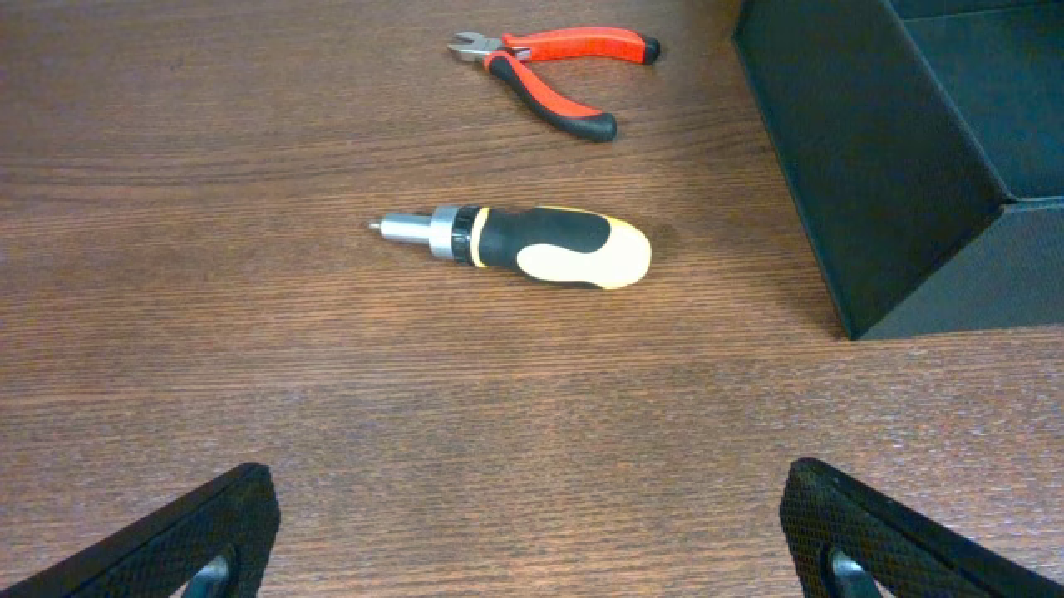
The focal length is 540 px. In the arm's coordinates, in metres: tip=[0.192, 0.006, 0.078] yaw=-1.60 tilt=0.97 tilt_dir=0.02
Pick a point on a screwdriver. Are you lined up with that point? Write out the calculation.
Screwdriver: at (567, 246)
Where the gripper would land, going straight down: (549, 542)
Error right in the picture ≈ 0.008 m
Error up in the picture ≈ 0.096 m
Picture right, in the arm's axes = (cos(yaw), sin(yaw)) = (cos(-1.60), sin(-1.60)) = (-0.029, -1.000)
Picture up, in the arm's axes = (-sin(yaw), cos(yaw)) = (1.000, -0.029)
Move = error right × picture right + error up × picture up = 0.008 × (-0.029, -1.000) + 0.096 × (1.000, -0.029) = (0.096, -0.011) m
New position = tip + move = (0.192, 0.006) + (0.096, -0.011) = (0.288, -0.005) m
Distance to move = √(0.096² + (-0.011)²) = 0.097 m
Lined up (within 0.02 m)? 0.097 ≥ 0.02, so no
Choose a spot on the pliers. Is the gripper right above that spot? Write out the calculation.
Pliers: at (574, 42)
Where the gripper would land, going straight down: (549, 542)
Error right in the picture ≈ 0.014 m
Error up in the picture ≈ 0.238 m
Picture right, in the arm's axes = (cos(yaw), sin(yaw)) = (cos(-1.60), sin(-1.60)) = (-0.029, -1.000)
Picture up, in the arm's axes = (-sin(yaw), cos(yaw)) = (1.000, -0.029)
Move = error right × picture right + error up × picture up = 0.014 × (-0.029, -1.000) + 0.238 × (1.000, -0.029) = (0.238, -0.021) m
New position = tip + move = (0.192, 0.006) + (0.238, -0.021) = (0.430, -0.015) m
Distance to move = √(0.238² + (-0.021)²) = 0.239 m
Lined up (within 0.02 m)? 0.239 ≥ 0.02, so no
